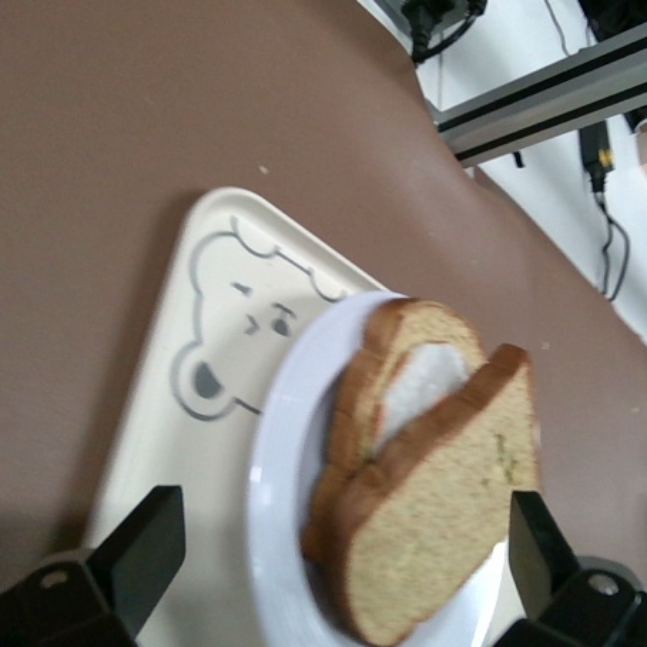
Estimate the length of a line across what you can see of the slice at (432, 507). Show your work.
Physical size: about 14.4 cm
Edge pixels: (335, 604), (532, 408)
Size in the image = sqrt((532 - 335)^2 + (604 - 408)^2) = 278 px
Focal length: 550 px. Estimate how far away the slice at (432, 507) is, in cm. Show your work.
Depth = focal length * physical size / size in the image = 550 * 14.4 / 278 = 28.5 cm
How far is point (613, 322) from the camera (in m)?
0.863
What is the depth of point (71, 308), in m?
0.209
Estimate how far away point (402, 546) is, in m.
0.259
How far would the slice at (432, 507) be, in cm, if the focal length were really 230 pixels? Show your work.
Depth = focal length * physical size / size in the image = 230 * 14.4 / 278 = 11.9 cm
